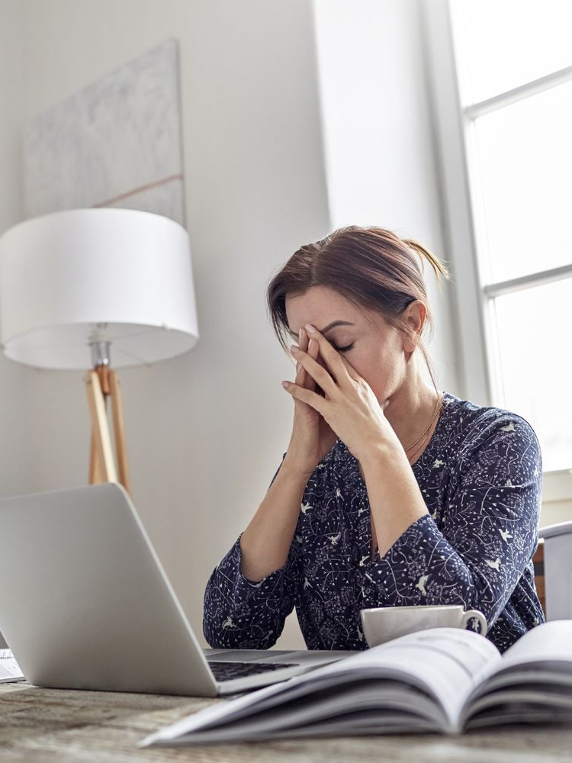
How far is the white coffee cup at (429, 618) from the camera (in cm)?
77.4
